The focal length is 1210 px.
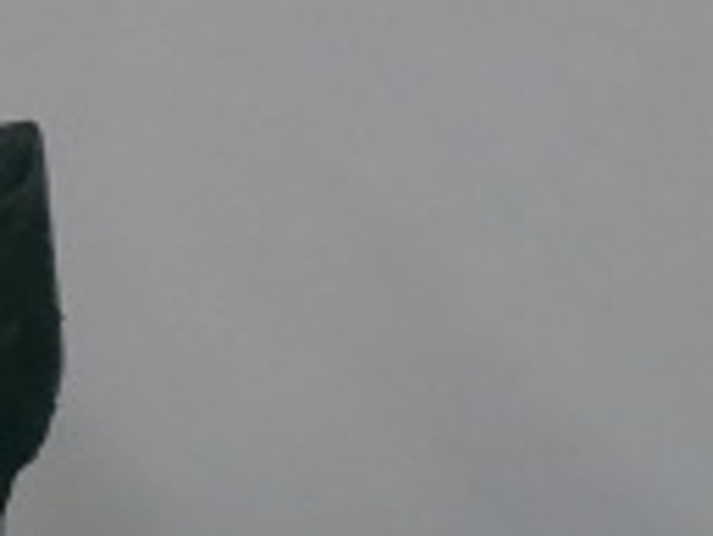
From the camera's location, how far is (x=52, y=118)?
0.683 ft

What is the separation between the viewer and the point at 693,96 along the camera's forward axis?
0.267 meters

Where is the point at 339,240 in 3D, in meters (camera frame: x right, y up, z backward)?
(-0.003, 0.005, -0.209)

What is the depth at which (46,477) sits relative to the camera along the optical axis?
6.63 inches

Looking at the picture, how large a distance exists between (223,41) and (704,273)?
0.340 feet

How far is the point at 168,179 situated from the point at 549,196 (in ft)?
0.242

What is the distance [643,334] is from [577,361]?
1.6cm

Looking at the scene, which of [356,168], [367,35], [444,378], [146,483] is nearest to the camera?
[146,483]

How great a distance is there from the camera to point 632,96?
0.855 feet

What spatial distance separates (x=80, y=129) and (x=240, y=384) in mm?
56

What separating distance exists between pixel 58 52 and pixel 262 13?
4.4 cm

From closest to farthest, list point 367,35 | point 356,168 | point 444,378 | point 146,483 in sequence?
1. point 146,483
2. point 444,378
3. point 356,168
4. point 367,35

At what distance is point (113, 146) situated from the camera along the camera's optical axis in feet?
0.685

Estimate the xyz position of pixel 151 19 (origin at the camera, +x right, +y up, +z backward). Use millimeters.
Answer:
(-40, 49, -232)

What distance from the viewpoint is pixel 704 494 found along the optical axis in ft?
0.647

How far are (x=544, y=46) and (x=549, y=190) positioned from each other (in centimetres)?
4.5

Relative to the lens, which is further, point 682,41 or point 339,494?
point 682,41

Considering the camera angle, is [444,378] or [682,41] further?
[682,41]

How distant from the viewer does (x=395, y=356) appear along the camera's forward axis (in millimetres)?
197

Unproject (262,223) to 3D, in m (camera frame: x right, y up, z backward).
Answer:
(-0.016, 0.008, -0.207)

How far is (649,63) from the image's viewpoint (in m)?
0.270

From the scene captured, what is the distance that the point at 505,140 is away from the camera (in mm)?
239

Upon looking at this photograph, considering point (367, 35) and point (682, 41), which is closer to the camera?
point (367, 35)
